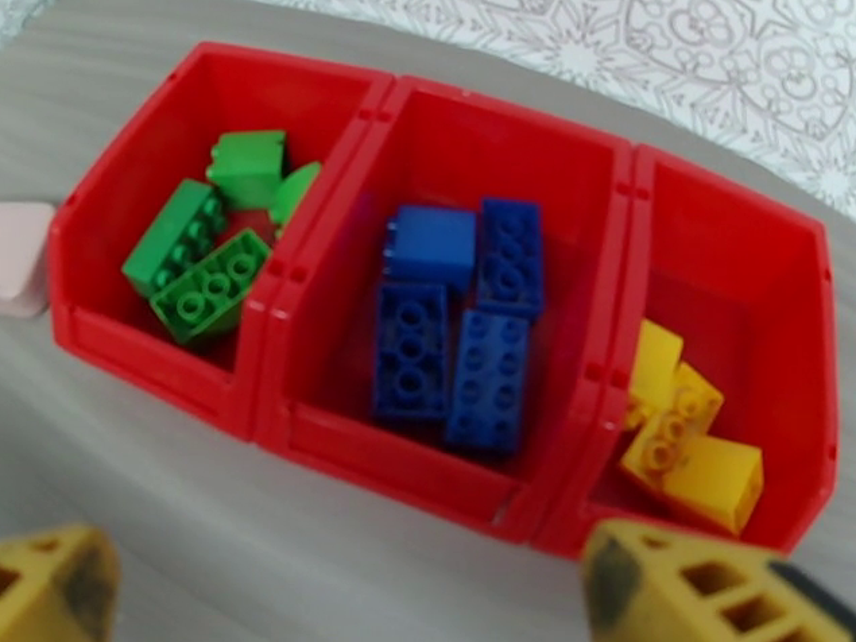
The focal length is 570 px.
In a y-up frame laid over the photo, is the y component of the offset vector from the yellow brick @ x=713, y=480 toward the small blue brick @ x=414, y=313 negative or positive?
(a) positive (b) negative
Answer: (a) positive
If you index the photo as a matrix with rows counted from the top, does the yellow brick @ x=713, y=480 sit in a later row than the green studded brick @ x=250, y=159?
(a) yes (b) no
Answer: (a) yes
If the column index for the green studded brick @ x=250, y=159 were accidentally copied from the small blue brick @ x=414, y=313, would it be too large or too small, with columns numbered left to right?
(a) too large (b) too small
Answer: (a) too large
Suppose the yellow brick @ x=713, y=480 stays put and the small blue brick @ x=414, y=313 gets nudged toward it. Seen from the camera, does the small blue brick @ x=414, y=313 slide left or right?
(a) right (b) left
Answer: (a) right
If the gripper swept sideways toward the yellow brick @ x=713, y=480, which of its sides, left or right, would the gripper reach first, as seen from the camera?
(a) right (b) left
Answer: (b) left
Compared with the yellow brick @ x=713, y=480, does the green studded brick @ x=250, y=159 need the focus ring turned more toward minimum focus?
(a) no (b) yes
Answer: (a) no
